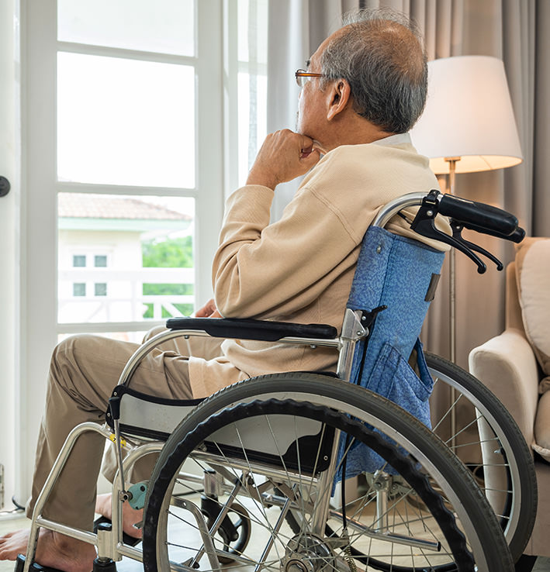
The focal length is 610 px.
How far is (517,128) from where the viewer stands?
7.21ft

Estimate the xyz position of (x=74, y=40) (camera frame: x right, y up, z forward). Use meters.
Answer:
(-0.64, 0.78, 1.94)

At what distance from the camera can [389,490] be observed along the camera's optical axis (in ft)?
3.76

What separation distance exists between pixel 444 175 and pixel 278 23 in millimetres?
781

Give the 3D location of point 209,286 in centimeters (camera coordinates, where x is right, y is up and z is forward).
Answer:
(-22, 0, 209)

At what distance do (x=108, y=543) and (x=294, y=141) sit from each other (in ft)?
2.49

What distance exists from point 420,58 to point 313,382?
64cm

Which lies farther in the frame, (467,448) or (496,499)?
(467,448)

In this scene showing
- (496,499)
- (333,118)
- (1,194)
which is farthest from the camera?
(1,194)

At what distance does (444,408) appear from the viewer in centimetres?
209

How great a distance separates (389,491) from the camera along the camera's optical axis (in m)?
1.15

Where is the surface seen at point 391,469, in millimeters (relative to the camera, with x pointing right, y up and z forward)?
(187, -294, 983)

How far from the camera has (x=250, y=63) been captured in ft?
6.44

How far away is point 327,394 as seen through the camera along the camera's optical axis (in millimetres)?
789

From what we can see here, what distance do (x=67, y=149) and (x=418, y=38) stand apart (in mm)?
1235

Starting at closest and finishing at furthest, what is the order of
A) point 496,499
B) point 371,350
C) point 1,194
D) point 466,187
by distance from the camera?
point 371,350 < point 496,499 < point 1,194 < point 466,187

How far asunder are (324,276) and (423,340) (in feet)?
3.96

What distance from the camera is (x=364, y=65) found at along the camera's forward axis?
3.47 ft

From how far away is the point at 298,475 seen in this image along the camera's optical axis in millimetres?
878

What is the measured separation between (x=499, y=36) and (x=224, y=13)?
0.97 meters

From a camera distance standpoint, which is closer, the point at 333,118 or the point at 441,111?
the point at 333,118

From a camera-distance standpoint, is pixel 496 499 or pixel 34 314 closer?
pixel 496 499

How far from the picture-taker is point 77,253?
6.46 ft
